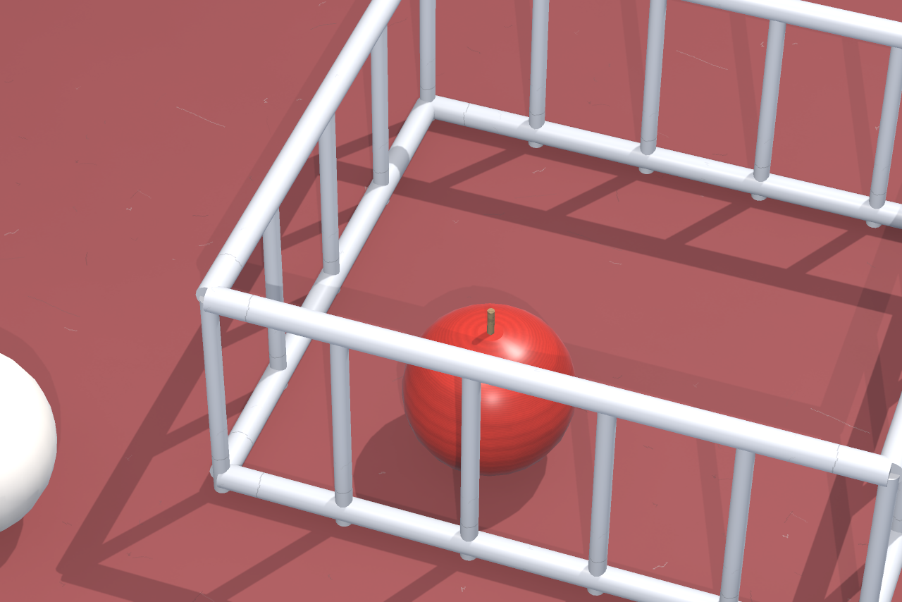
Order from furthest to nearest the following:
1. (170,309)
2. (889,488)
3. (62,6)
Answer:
1. (62,6)
2. (170,309)
3. (889,488)

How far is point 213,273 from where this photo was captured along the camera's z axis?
36.71 inches

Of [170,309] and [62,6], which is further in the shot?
[62,6]

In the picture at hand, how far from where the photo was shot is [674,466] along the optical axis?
3.289ft

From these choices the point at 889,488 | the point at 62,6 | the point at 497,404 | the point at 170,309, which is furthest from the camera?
the point at 62,6

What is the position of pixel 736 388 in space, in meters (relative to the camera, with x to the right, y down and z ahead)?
(0.103, 0.031, 1.030)

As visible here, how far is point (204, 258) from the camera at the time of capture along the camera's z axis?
107.7 cm

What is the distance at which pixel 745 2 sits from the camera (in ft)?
3.41

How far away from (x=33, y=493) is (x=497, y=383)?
0.543ft

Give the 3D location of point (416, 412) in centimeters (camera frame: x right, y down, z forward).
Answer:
(-1.2, 3.8, 97.5)

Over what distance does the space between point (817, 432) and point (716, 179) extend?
130 millimetres

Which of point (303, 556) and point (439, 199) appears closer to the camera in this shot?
point (303, 556)

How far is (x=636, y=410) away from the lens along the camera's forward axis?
0.89m

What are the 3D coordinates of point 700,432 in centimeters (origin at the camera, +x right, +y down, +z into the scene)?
(7.7, 4.1, 88.8)

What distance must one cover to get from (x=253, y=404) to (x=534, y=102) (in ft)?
0.60

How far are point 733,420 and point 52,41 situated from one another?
0.40 m

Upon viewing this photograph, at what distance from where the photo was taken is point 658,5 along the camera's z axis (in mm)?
1055

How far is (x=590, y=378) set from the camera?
103.3cm

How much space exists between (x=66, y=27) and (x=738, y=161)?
28.2cm

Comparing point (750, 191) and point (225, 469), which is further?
point (750, 191)

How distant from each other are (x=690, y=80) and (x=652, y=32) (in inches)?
3.65

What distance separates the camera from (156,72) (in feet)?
3.79

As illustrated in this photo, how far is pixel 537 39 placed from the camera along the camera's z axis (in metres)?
1.09
